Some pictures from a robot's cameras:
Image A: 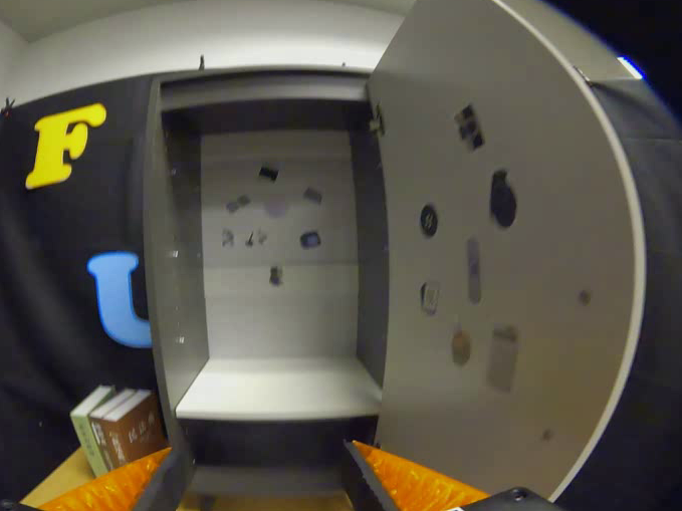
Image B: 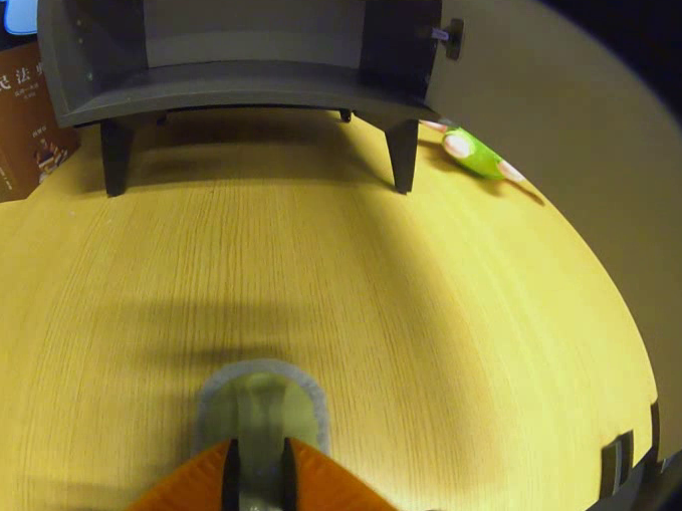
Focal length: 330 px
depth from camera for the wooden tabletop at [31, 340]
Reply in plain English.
The camera's distance to the wooden tabletop at [31, 340] comes out to 156 millimetres.
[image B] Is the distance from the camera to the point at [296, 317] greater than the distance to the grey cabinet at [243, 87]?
No
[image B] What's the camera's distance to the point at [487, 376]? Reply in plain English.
Looking through the camera, the point at [487, 376] is about 218 millimetres away.
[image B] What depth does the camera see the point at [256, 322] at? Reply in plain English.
Seen from the camera, the point at [256, 322] lies at a depth of 213 millimetres.
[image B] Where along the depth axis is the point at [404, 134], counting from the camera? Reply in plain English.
The point at [404, 134] has a depth from the camera of 339 millimetres.
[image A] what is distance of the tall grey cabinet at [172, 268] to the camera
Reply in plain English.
In camera coordinates, the tall grey cabinet at [172, 268] has a depth of 510 millimetres.
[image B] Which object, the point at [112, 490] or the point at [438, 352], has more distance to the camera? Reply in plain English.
Between the point at [438, 352] and the point at [112, 490], the one that lies farther from the camera is the point at [438, 352].
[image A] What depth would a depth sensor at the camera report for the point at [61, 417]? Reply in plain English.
The point at [61, 417] appears at a camera distance of 577 millimetres.
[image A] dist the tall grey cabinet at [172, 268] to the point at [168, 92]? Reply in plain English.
The distance separating the tall grey cabinet at [172, 268] and the point at [168, 92] is roughly 380 millimetres.
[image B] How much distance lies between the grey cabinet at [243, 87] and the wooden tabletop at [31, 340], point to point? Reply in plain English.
The Euclidean distance from the grey cabinet at [243, 87] to the wooden tabletop at [31, 340] measures 307 millimetres.
